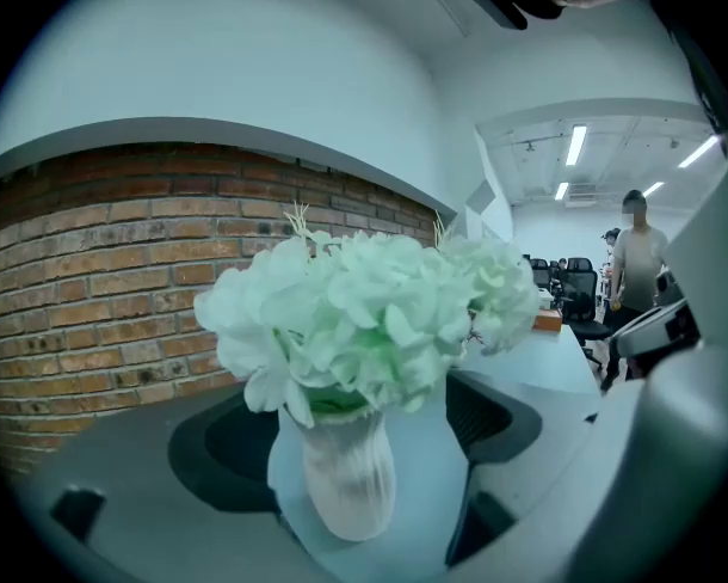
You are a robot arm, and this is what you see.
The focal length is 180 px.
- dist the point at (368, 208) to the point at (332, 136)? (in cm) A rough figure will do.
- 33 centimetres
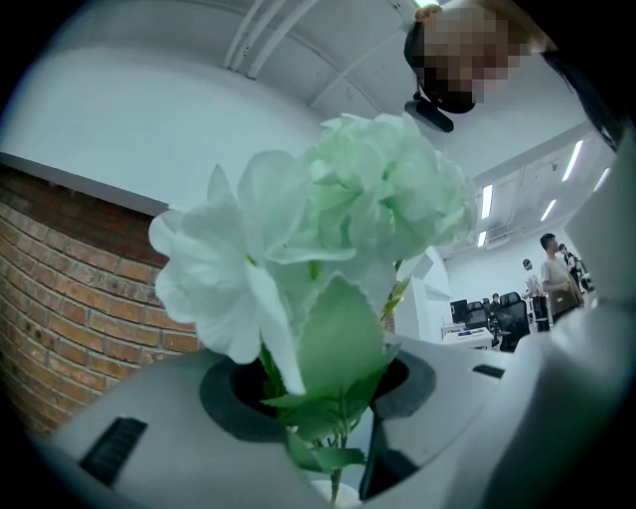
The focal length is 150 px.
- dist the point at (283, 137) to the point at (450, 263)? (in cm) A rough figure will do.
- 540 centimetres
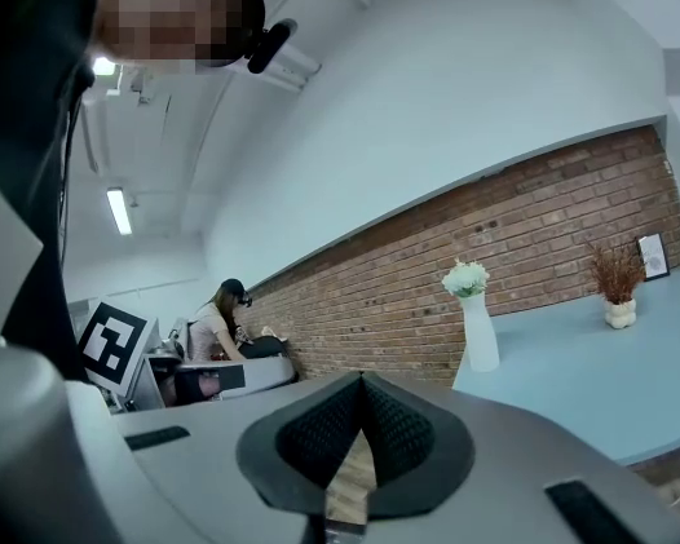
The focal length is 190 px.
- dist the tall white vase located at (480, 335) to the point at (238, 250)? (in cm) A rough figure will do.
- 247 centimetres
